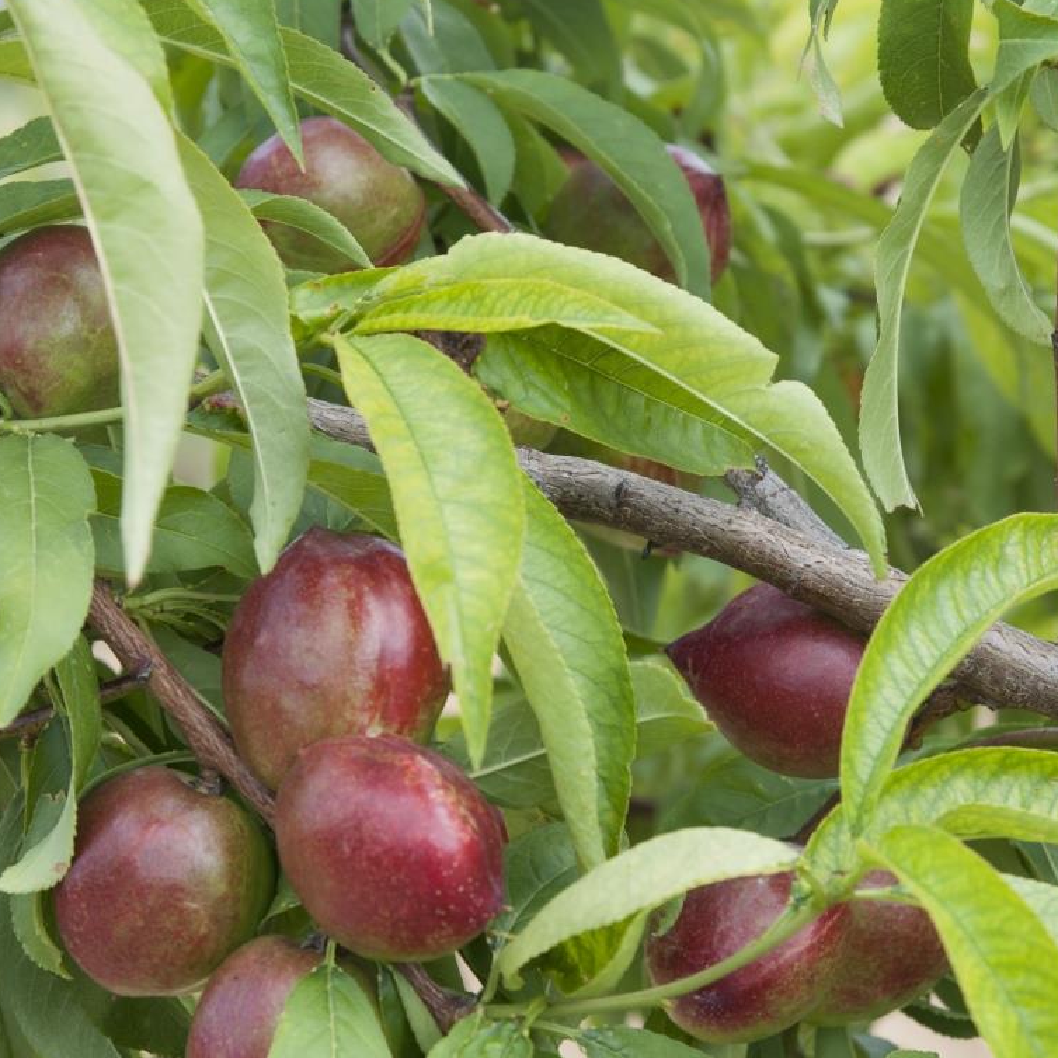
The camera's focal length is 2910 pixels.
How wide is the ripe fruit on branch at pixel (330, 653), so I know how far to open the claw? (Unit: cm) 4.9cm.
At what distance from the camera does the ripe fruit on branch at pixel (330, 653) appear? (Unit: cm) 61.5cm.
